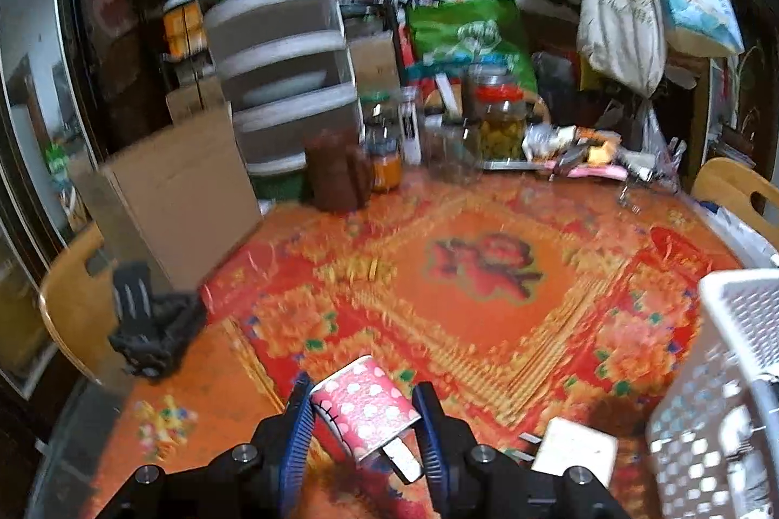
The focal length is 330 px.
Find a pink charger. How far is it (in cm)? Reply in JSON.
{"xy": [358, 401], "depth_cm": 11.1}
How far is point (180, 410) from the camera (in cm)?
28.0
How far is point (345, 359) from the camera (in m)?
0.30
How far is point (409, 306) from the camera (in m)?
0.34
